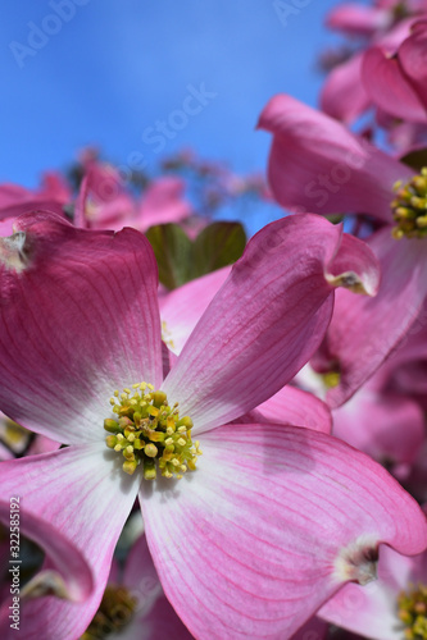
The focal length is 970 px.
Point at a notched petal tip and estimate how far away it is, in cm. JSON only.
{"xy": [354, 268], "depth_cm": 12.2}
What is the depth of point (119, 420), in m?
0.133
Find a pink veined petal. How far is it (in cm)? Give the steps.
Position in the image: (258, 323)
Opposite edges: (194, 423), (327, 223)
Span in the image = √((327 - 194)² + (423 - 223)²) = 240 px
Real span ≈ 3.1 cm
Distance = focal length · real span / span in the image = 970 · 3.1 / 240 = 12.5 cm
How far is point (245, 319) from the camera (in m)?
0.125
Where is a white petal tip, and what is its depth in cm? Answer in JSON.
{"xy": [358, 562], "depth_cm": 11.5}
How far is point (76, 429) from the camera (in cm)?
12.9
